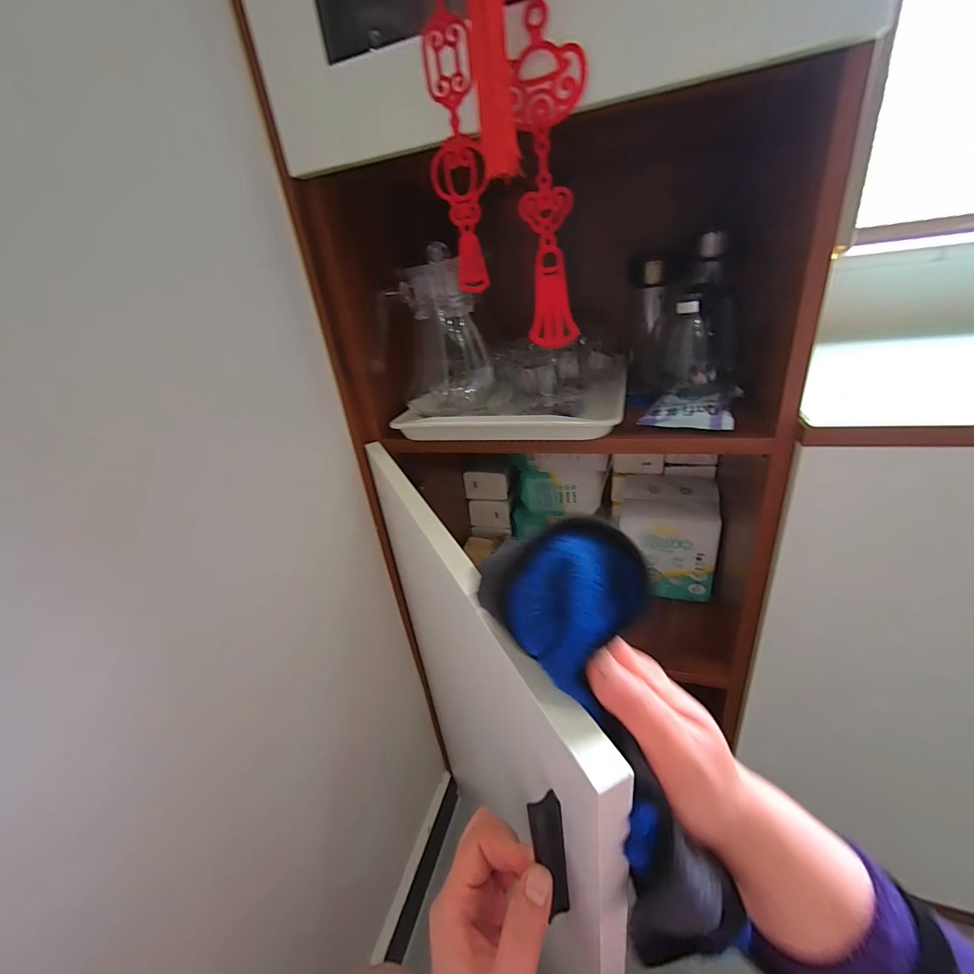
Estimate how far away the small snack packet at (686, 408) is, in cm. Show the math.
Opposite edges: (637, 420), (735, 420)
Real span ≈ 11.8 cm
Span in the image = 735 − 637 = 98 px
Focal length ≈ 430 px
Depth = focal length × real span ÷ span in the image = 430 × 11.8 ÷ 98 = 51.8 cm
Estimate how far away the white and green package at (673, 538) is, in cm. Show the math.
Opposite edges: (666, 475), (666, 598)
Real span ≈ 21.6 cm
Span in the image = 598 − 475 = 123 px
Depth = focal length × real span ÷ span in the image = 430 × 21.6 ÷ 123 = 75.5 cm
